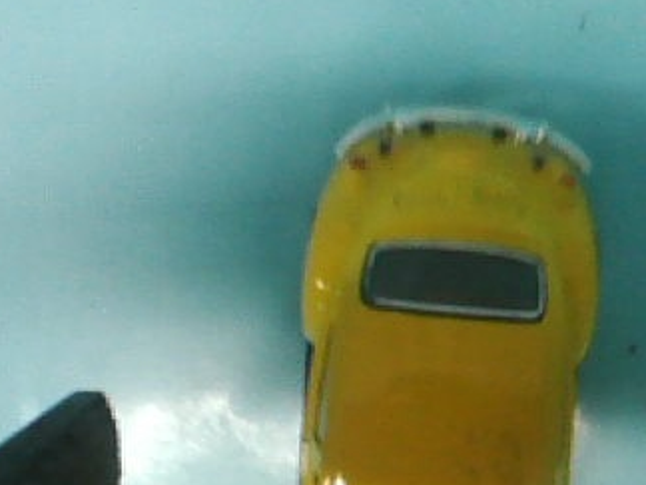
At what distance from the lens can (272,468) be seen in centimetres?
18.4

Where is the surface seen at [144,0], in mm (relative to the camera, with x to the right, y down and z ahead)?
(-31, -43, 178)

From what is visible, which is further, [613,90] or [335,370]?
[613,90]

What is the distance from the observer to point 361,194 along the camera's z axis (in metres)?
0.151

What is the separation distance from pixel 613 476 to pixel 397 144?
7.6cm

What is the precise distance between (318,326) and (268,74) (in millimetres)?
50

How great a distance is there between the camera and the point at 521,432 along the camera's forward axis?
5.36 inches

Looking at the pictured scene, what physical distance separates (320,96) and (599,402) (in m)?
0.074

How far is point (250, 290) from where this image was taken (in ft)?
0.592

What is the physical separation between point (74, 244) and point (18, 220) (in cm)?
1.1

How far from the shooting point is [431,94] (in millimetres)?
173

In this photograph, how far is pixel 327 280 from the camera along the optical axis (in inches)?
6.00

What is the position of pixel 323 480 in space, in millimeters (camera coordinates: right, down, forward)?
(0, 34, 141)

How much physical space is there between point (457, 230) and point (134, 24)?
0.073 metres

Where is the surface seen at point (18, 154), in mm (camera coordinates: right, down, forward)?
(-54, -16, 183)

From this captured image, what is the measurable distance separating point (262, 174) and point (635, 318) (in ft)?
0.235

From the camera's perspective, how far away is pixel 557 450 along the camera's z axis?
139mm

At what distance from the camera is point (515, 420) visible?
13.6cm

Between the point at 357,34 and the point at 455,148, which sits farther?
the point at 357,34

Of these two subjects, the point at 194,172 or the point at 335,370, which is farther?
the point at 194,172

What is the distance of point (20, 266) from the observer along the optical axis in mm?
185
